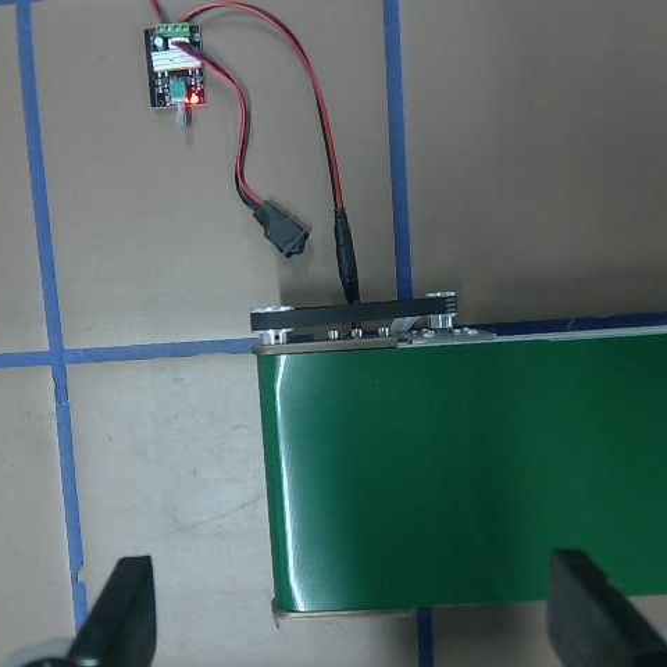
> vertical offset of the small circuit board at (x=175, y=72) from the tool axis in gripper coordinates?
Up: 19.6 centimetres
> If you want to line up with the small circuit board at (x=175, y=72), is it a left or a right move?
Left
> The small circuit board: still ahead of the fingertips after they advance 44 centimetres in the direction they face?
No
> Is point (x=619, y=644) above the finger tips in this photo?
No
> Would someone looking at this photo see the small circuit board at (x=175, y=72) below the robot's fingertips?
No
